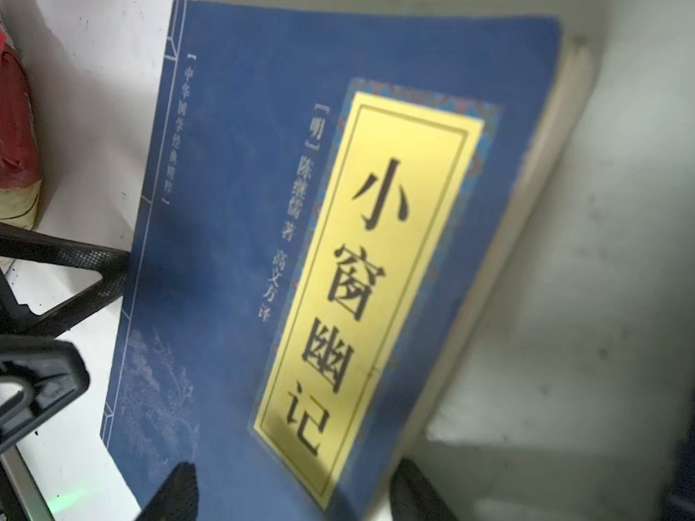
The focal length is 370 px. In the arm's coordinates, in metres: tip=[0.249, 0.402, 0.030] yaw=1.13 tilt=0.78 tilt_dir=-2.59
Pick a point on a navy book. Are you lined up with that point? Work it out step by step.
Navy book: pixel (358, 143)
Going straight down, the gripper lands at: (304, 470)
Gap right in the picture ≈ 0.017 m
Gap up in the picture ≈ 0.077 m
Picture right, in the arm's axes = (cos(yaw), sin(yaw)) = (cos(1.13), sin(1.13)) = (0.427, 0.904)
Picture up, in the arm's axes = (-sin(yaw), cos(yaw)) = (-0.904, 0.427)
Move = gap right · picture right + gap up · picture up = 0.017 · (0.427, 0.904) + 0.077 · (-0.904, 0.427) = (-0.062, 0.048) m
New position = tip + move = (0.249, 0.402) + (-0.062, 0.048) = (0.187, 0.450) m
Distance to move = √((-0.062)² + 0.048²) = 0.078 m
Lined up (within 0.02 m)? 0.078 ≥ 0.02, so no
